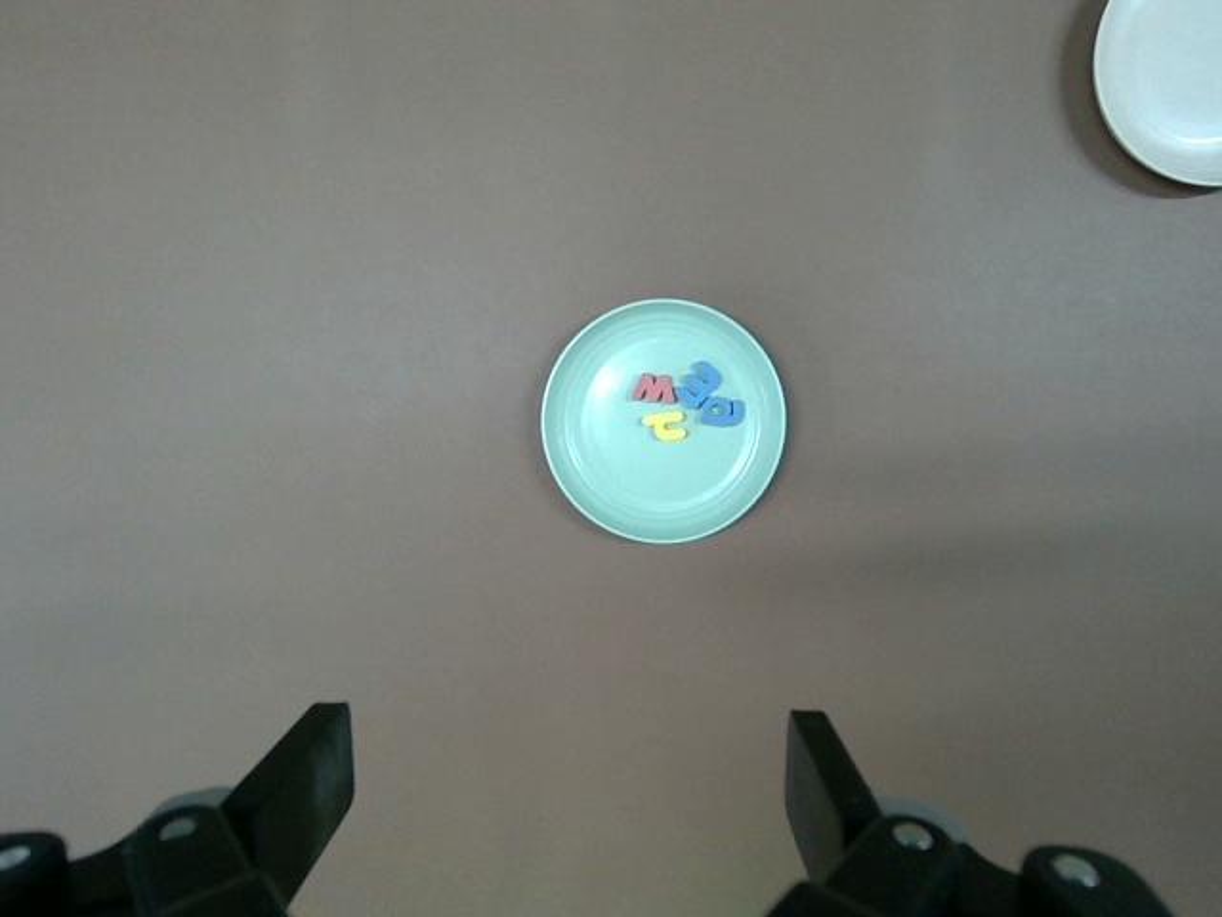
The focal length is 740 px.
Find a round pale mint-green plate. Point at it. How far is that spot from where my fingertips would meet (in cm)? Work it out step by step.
Where the fingertips would meet: pixel (570, 746), depth ~ 16.4 cm
Round pale mint-green plate: pixel (663, 491), depth ~ 62.9 cm
Forward = object depth - fingertip depth = 62.9 - 16.4 = 46.5 cm
Right of the fingertips ~ 5.0 cm
Down from the fingertips ~ -4.1 cm
Straight-line distance = sqrt(forward**2 + right**2 + down**2) = sqrt(46.5**2 + 5.0**2 + (-4.1)**2) = 46.9 cm
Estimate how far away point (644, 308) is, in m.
0.600
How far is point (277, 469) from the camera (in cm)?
65.1
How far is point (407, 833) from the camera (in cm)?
68.2
